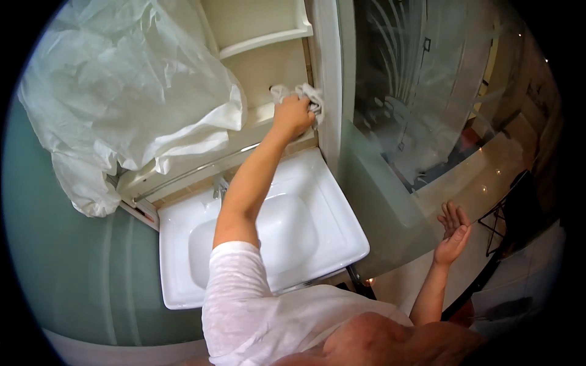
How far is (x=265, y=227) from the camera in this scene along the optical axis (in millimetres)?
796

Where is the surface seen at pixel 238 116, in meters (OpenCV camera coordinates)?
(-0.129, -0.177, 0.463)

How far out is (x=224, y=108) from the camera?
0.437m

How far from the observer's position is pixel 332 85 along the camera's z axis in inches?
19.45

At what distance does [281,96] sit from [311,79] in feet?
0.493

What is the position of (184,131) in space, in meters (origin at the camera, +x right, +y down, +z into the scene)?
(-0.268, -0.136, 0.423)

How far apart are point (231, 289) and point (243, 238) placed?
0.100m

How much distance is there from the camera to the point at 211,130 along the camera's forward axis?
451mm

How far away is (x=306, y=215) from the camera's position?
0.706 meters

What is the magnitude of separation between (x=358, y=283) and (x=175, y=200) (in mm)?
1279

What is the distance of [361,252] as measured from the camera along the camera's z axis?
0.548 meters

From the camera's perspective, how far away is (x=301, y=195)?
750 mm

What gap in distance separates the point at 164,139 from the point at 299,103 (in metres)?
0.371

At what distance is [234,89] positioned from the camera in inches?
14.78

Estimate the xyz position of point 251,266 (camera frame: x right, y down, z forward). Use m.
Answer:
(-0.051, 0.121, 0.251)

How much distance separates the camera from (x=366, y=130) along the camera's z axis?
0.482 m
